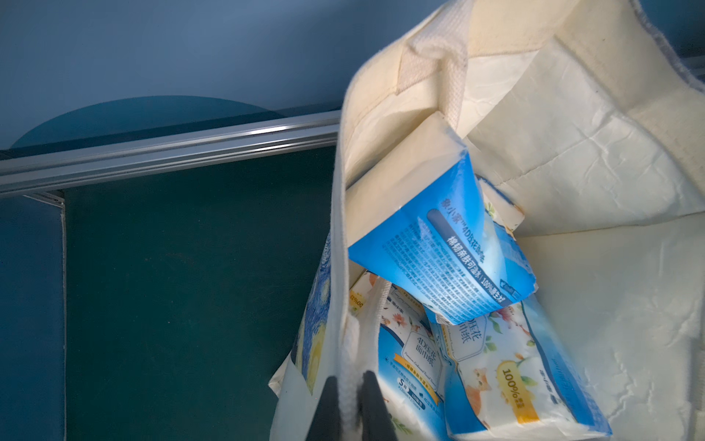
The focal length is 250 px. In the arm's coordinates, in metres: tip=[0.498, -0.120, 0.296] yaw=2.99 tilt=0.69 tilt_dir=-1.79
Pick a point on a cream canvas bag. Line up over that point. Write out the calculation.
Cream canvas bag: at (564, 90)
Spot straight below the gripper: (348, 367)
Gap right in the image ≈ 0.135 m
Gap up in the image ≈ 0.139 m
Image right, in the arm's axes = (cos(yaw), sin(yaw)) = (cos(2.99), sin(2.99)) = (-0.989, 0.151)
Image up, in the arm's axes = (-sin(yaw), cos(yaw)) = (-0.151, -0.989)
Move = gap right * image right + gap up * image up = 0.135 * (-0.989, 0.151) + 0.139 * (-0.151, -0.989) = (-0.155, -0.117) m
Goal = tip + move = (0.498, -0.120) + (-0.155, -0.117) = (0.343, -0.237) m
Distance to move = sqrt((-0.155)^2 + (-0.117)^2) = 0.194 m
Already lined up (within 0.02 m)? 0.194 >= 0.02, so no
